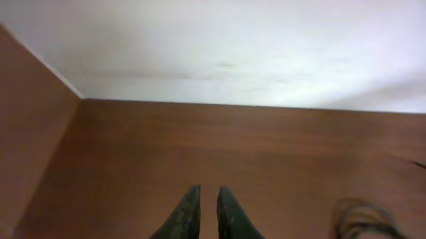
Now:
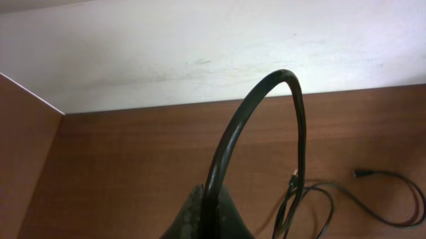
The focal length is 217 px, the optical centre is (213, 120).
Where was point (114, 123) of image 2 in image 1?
[131, 113]
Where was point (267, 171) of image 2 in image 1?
[279, 181]
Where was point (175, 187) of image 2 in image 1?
[184, 184]
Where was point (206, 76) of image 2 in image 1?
[230, 79]
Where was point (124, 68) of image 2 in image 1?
[150, 61]
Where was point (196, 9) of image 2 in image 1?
[232, 12]
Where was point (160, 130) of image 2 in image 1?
[175, 126]
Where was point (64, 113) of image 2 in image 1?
[83, 97]
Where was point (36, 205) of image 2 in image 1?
[48, 183]
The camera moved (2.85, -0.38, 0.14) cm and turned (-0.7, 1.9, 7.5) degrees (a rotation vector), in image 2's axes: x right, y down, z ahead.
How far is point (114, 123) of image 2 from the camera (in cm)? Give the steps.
In image 1: (131, 113)
Lens distortion: small
With the camera's turn undone = (131, 113) rotated by (0.7, -1.9, -7.5) degrees = (122, 122)
Shift in x = 122 − 114 = 8 px, too small to triangulate
Estimated depth ≈ 70.0 cm
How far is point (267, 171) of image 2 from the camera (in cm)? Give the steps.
In image 1: (279, 181)
Lens distortion: small
With the camera's turn undone = (279, 181) rotated by (0.7, -1.9, -7.5) degrees = (278, 169)
Shift in x = 278 − 267 = 11 px
Pixels from centre = 278 − 213 = 65 px
Depth = (focal length × move right − pixels from centre × move ahead) / shift = (217 × 2.85 − 65 × 0.14) / 11 = (618.45 − 9.1) / 11 = 609.35 / 11 = 55.4 cm
